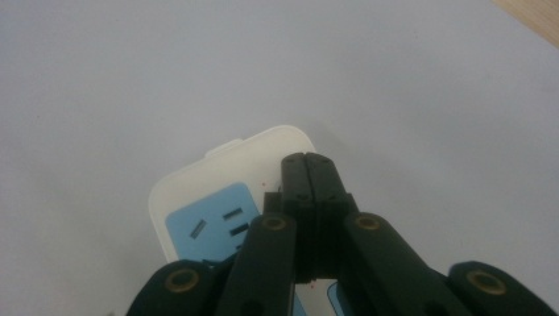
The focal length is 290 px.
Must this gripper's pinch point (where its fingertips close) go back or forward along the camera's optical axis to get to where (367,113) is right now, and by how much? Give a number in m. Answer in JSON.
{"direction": "forward", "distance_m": 0.041}

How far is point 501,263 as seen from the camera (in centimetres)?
13.8

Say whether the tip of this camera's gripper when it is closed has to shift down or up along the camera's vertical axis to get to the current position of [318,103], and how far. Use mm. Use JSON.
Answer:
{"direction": "up", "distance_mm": 36}

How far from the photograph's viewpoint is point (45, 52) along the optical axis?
15.9 cm

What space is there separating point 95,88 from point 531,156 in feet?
0.771

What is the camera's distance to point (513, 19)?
16.5cm

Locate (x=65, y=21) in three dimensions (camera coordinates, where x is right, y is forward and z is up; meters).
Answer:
(-0.122, 0.163, 0.078)

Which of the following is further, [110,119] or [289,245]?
[110,119]

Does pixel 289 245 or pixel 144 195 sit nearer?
pixel 289 245

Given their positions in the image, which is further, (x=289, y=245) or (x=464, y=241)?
(x=464, y=241)

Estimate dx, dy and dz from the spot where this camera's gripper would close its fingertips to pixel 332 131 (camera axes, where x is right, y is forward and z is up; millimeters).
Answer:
(19, 39, 21)

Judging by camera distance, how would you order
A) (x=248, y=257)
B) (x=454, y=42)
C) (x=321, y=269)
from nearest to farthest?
(x=248, y=257) < (x=321, y=269) < (x=454, y=42)

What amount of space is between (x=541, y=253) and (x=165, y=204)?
6.97 inches

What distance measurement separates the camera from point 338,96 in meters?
0.155

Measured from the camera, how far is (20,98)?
0.153 m

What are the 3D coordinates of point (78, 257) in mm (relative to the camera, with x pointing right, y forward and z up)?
(-97, 138, -48)

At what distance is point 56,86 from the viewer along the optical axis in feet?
0.509

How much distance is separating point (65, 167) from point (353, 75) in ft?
0.524

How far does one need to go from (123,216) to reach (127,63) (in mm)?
83

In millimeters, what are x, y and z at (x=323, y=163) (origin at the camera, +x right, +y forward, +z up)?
(15, 96, -2)

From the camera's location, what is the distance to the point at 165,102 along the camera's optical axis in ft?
0.504

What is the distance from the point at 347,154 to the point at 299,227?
79 mm

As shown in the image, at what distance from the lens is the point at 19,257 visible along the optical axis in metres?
0.137

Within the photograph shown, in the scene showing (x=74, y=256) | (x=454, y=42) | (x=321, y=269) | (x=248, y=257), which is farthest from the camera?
(x=454, y=42)

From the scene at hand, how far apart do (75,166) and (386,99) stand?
16.7cm

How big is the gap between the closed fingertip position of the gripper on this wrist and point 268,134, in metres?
0.023

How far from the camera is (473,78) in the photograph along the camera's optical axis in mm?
157
